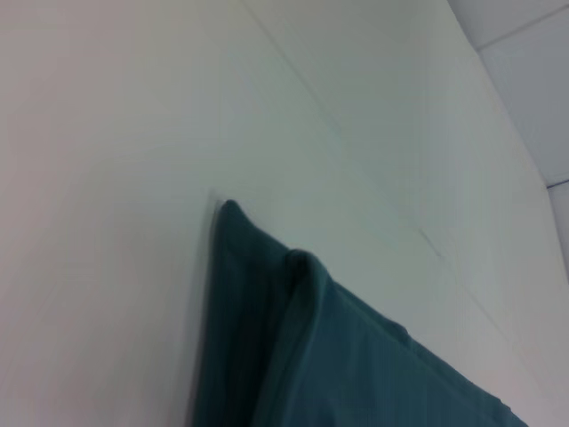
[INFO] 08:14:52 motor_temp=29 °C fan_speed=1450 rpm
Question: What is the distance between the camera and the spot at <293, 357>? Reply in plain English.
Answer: Looking through the camera, the spot at <293, 357> is about 0.260 metres away.

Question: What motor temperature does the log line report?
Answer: 29 °C

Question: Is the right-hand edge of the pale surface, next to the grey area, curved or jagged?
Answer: It is gently curved.

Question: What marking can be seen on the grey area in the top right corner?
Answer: It has thin dark lines running across it.

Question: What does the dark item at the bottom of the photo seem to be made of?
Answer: It seems to be made of fabric.

